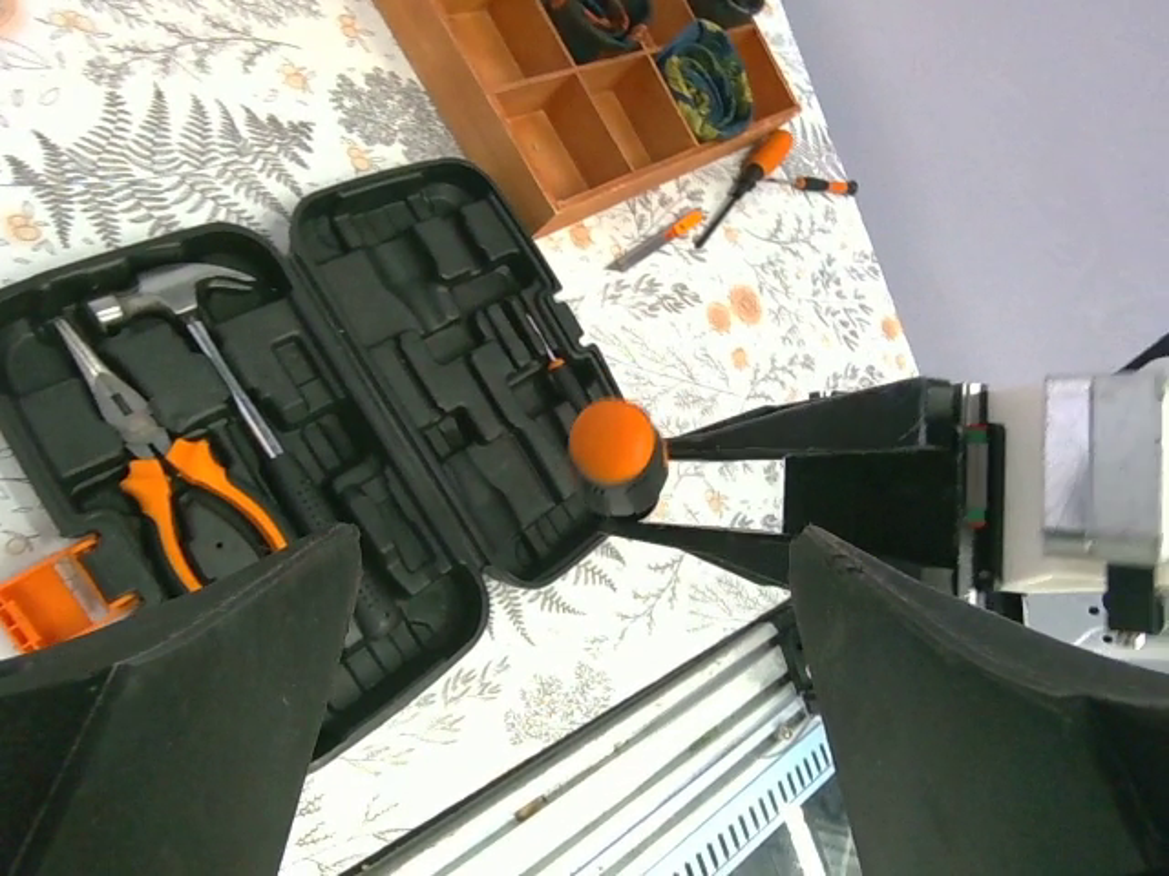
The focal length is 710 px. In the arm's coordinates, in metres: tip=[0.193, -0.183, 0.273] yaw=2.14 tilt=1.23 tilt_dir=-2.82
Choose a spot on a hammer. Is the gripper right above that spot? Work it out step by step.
Hammer: at (165, 291)
Where the gripper would land: (284, 604)
Offset right in the picture ≈ -0.076 m
Offset up in the picture ≈ 0.143 m
Picture right, in the arm's axes = (cos(yaw), sin(yaw)) = (cos(2.14), sin(2.14)) = (-0.539, 0.842)
Picture up, in the arm's axes = (-sin(yaw), cos(yaw)) = (-0.842, -0.539)
Move = offset right · picture right + offset up · picture up = -0.076 · (-0.539, 0.842) + 0.143 · (-0.842, -0.539) = (-0.079, -0.141) m
Goal = tip + move = (0.193, -0.183) + (-0.079, -0.141) = (0.114, -0.324) m
Length of the move = √((-0.079)² + (-0.141)²) = 0.162 m
Lined up (within 0.02 m)? 0.162 ≥ 0.02, so no
